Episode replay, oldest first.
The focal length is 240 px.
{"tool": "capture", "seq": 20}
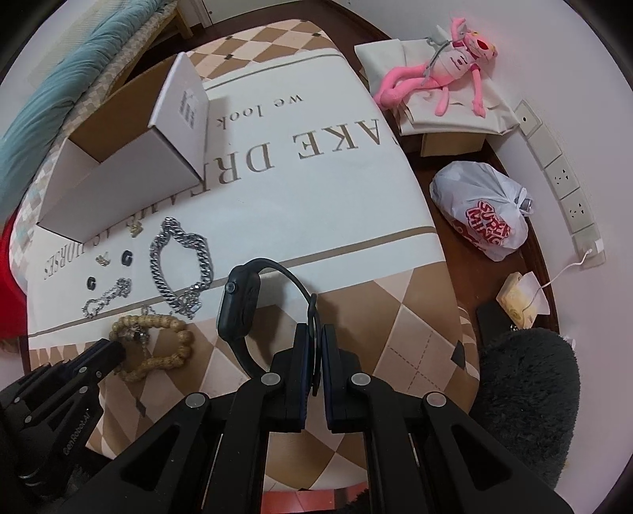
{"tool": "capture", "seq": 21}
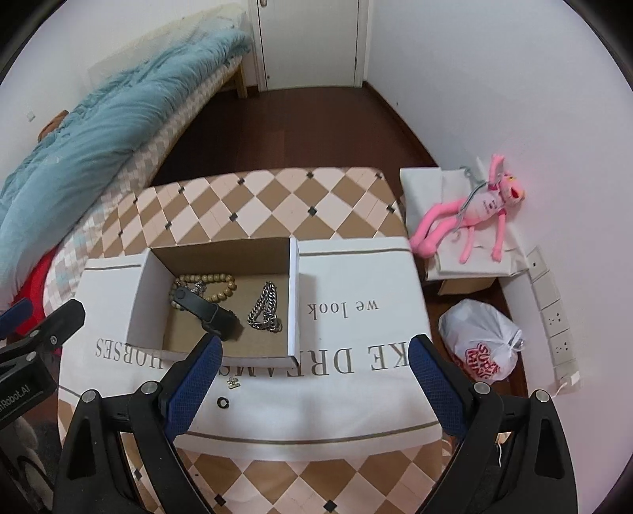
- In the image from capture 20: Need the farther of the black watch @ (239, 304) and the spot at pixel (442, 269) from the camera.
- The spot at pixel (442, 269)
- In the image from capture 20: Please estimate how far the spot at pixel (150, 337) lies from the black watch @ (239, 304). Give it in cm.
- Approximately 10.0 centimeters
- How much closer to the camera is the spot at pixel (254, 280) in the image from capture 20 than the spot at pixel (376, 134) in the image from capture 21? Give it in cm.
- 116.6 centimeters
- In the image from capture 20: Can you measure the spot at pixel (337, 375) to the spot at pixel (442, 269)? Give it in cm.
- Approximately 10.2 centimeters
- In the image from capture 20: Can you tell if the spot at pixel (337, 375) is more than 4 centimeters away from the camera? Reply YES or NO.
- YES
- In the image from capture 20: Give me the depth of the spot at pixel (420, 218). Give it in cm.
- Approximately 14.9 centimeters
